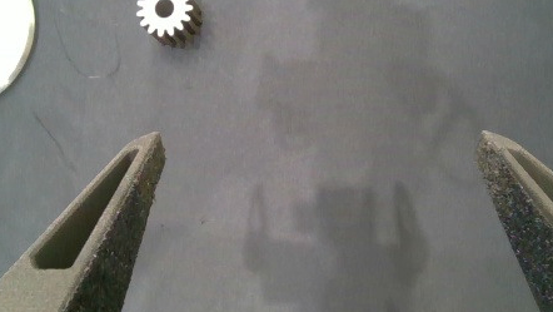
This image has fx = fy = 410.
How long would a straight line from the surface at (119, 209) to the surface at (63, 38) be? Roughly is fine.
~30 centimeters
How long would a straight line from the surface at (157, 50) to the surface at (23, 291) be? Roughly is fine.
~28 centimeters
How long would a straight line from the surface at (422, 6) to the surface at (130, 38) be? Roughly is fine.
~23 centimeters
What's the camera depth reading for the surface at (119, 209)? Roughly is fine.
~9 centimeters
